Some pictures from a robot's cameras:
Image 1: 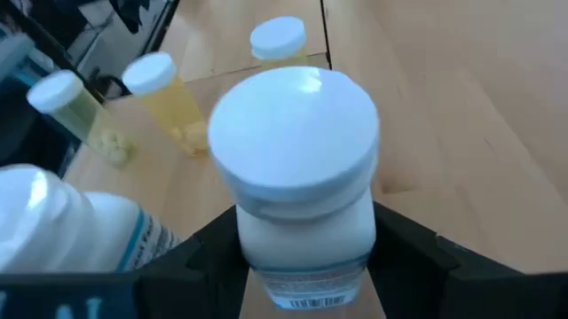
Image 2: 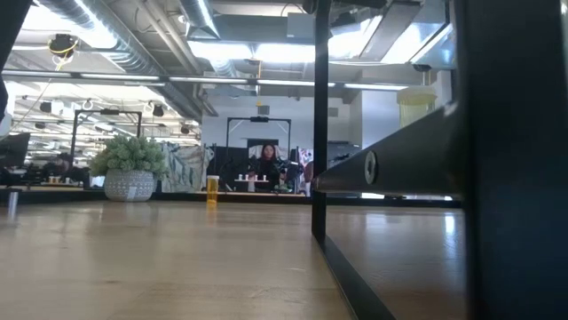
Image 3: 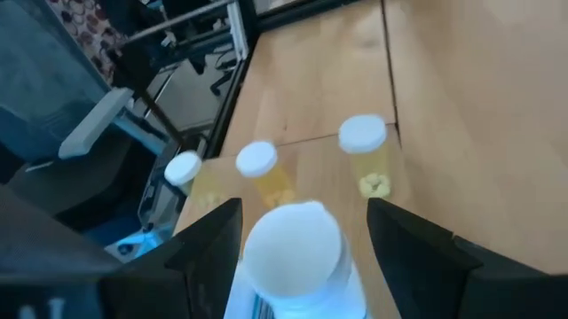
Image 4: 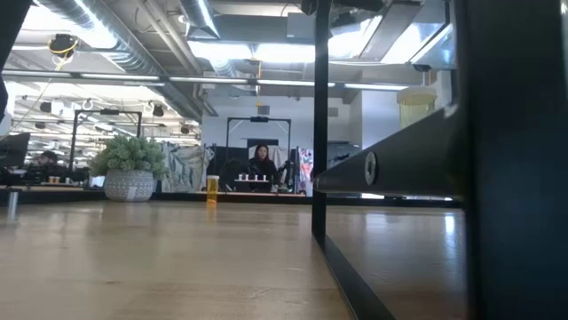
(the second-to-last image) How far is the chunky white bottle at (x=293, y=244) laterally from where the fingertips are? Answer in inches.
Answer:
0.3 left
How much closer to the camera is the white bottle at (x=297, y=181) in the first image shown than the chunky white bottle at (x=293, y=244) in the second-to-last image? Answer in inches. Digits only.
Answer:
2.0
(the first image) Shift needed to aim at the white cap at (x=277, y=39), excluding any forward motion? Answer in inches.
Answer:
0.5 left, then 2.4 up
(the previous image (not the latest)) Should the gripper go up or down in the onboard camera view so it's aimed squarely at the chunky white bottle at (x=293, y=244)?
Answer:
down
